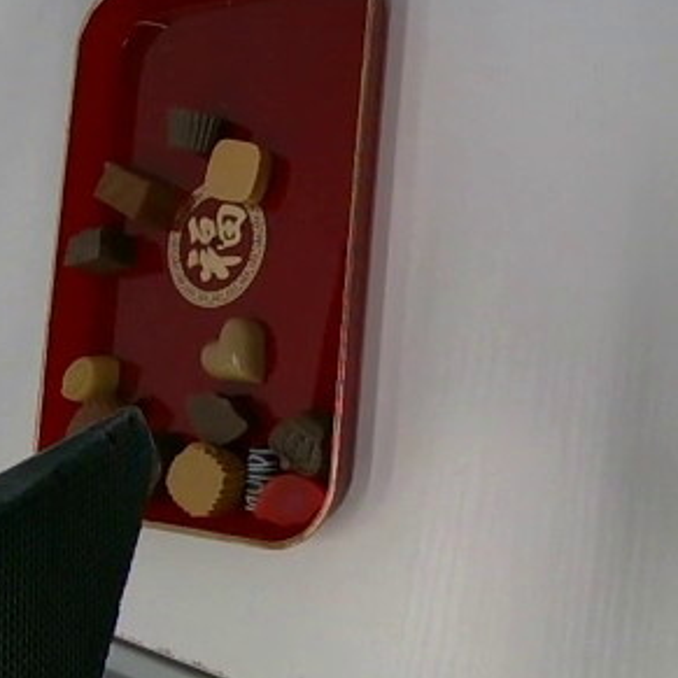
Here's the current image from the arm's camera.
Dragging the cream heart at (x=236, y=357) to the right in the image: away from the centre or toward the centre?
toward the centre

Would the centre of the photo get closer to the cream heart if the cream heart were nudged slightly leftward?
no

